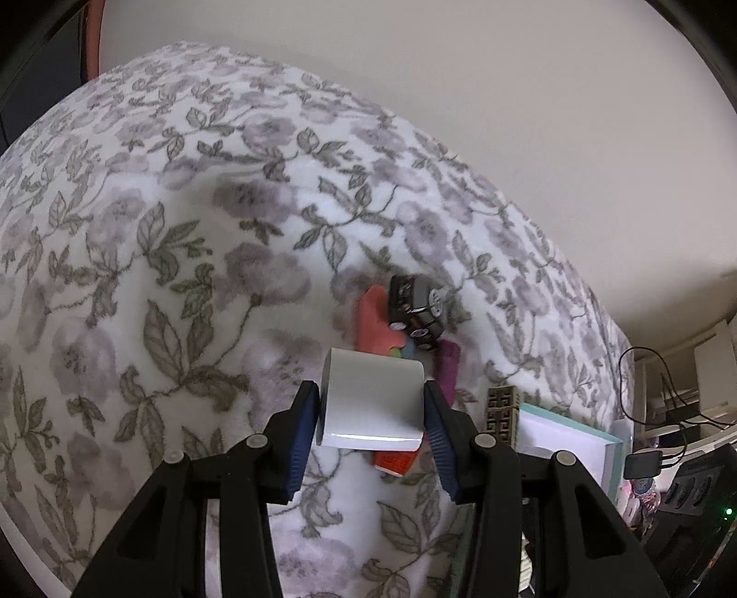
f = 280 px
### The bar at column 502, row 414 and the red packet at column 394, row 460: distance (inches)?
roughly 4.1 in

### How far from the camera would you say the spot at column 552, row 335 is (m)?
I'd estimate 0.296 m.

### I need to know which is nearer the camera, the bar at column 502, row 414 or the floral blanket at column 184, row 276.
The floral blanket is in front.

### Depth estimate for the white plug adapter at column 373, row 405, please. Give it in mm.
The camera is 111 mm from the white plug adapter at column 373, row 405.

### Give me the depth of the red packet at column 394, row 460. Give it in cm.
16.5 cm or so.

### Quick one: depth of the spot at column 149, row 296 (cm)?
15.7 cm, roughly.

